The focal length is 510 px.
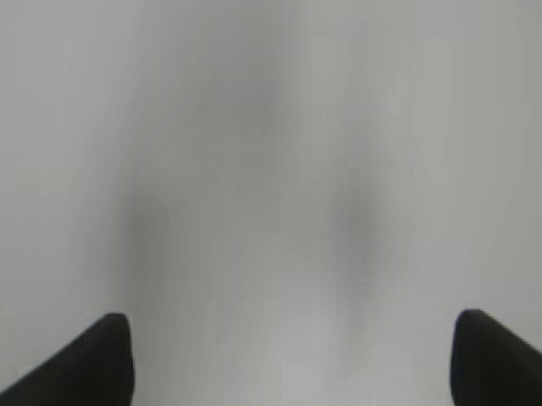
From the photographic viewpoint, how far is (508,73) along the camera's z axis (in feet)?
0.862

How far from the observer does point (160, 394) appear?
26.1 centimetres

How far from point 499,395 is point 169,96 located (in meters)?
0.225

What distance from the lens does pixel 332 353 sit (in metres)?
0.256

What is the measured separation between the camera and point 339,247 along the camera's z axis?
0.855ft

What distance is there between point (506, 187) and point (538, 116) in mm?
40

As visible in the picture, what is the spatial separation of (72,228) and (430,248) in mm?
187

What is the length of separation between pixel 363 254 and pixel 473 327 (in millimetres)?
149

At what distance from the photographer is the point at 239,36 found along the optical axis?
10.92 inches

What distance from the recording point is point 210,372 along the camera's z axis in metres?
0.260

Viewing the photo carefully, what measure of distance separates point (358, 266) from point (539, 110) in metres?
0.123

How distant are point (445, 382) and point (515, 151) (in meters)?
0.121

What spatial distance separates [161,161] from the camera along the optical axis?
0.273 metres

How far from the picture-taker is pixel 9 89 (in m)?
0.285

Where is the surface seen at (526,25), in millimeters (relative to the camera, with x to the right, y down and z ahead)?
(133, -93, 265)

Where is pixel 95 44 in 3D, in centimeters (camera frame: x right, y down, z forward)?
(-9.7, -8.7, 28.4)

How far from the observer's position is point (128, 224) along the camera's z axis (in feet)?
0.889

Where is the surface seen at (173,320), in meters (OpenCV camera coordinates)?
(-0.050, 0.061, 0.264)
